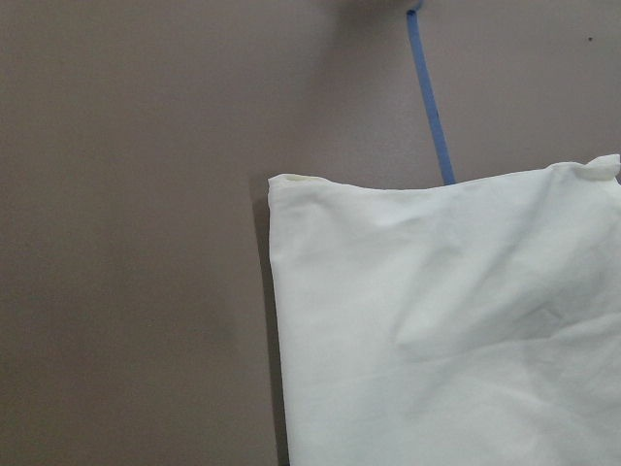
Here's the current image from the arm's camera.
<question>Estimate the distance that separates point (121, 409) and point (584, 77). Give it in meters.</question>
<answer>Roughly 0.459m</answer>
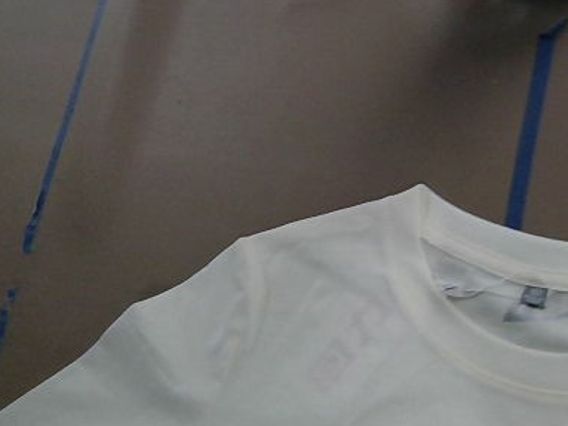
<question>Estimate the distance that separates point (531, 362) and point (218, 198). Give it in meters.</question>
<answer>Roughly 0.248m</answer>
